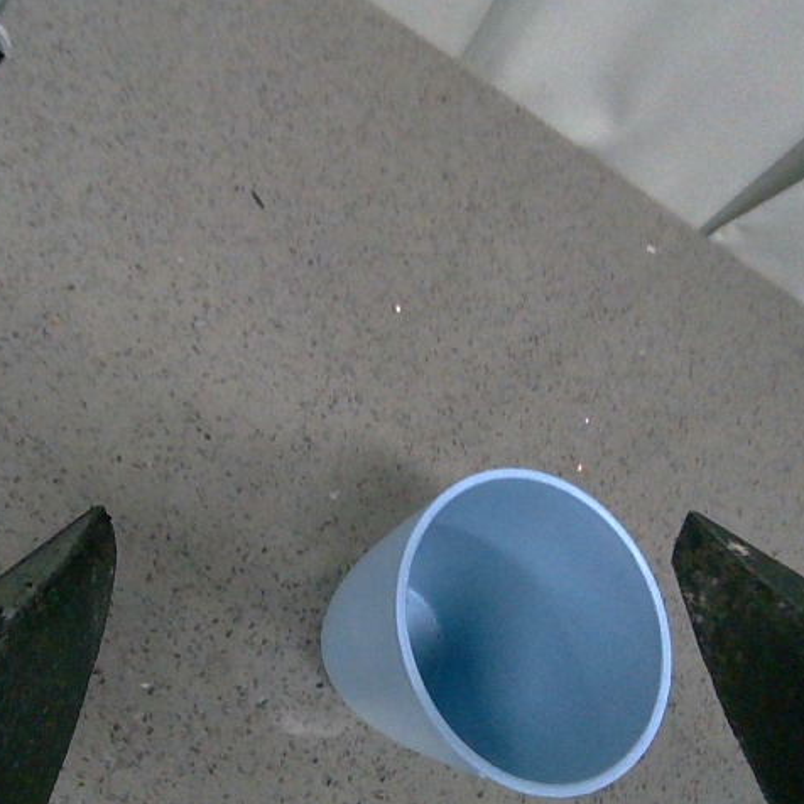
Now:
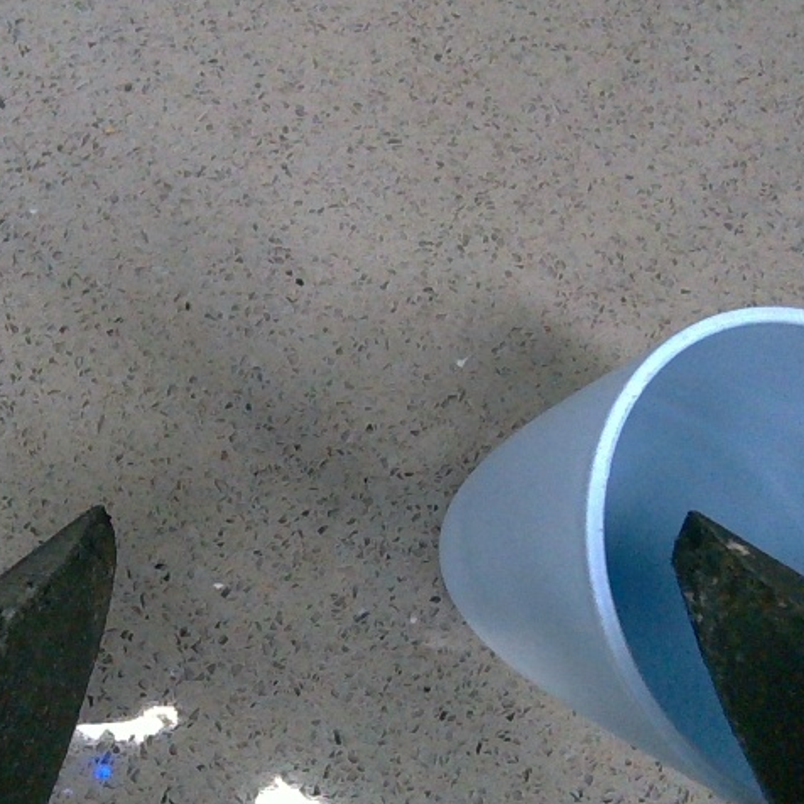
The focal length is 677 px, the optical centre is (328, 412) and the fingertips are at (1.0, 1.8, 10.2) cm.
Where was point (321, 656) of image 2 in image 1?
[230, 739]
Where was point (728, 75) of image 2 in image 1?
[521, 274]
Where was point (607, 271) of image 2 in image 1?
[441, 421]
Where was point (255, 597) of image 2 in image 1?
[175, 692]
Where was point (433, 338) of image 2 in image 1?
[311, 477]
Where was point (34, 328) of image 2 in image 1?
out of view
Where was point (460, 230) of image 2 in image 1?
[330, 393]
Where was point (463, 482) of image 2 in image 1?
[337, 589]
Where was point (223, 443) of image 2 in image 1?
[148, 567]
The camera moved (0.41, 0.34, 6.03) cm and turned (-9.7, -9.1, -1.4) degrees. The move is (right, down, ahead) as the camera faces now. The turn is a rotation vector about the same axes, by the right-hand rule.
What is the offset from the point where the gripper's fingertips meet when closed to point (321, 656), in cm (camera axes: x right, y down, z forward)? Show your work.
In image 1: (230, 739)
Lens distortion: small
Corrected for the turn = (230, 739) rotated by (9.7, 9.1, 1.4) degrees = (335, 603)
Shift in y = 603 - 656 = -53 px
Pixels from centre = 603 - 412 = 191 px
Depth = (focal length * move down - pixels from centre * move ahead) / shift = (677 * 0.34 - 191 * 6.03) / (-53) = (230.18 - 1151.73) / (-53) = -921.55 / (-53) = 17.4 cm
Right of the camera = (x - centre x) * depth / focal length = (321 - 328) * 17.4 / 677 = -0.2 cm
Down from the camera = (y - centre y) * depth / focal length = (656 - 412) * 17.4 / 677 = 6.3 cm
Offset = (right, down, depth) - fingertips = (-0.2, 6.3, 17.4) - (1.0, 1.8, 10.2) = (-1.2, 4.5, 7.2) cm
Between the fingers? no
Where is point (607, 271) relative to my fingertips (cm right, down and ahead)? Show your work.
In image 1: (441, 421)
Lens distortion: small
Corrected for the turn = (441, 421) rotated by (9.7, 9.1, 1.4) degrees = (559, 308)
Shift in x = 559 - 607 = -48 px
Pixels from centre = 559 - 328 = 231 px
Depth = (focal length * move right - pixels from centre * move ahead) / shift = (677 * 0.41 - 231 * 6.03) / (-48) = (277.57 - 1392.93) / (-48) = -1115.36 / (-48) = 23.2 cm
Right of the camera = (x - centre x) * depth / focal length = (607 - 328) * 23.2 / 677 = 9.6 cm
Down from the camera = (y - centre y) * depth / focal length = (271 - 412) * 23.2 / 677 = -4.8 cm
Offset = (right, down, depth) - fingertips = (9.6, -4.8, 23.2) - (1.0, 1.8, 10.2) = (8.6, -6.6, 13.0) cm
Between the fingers? no
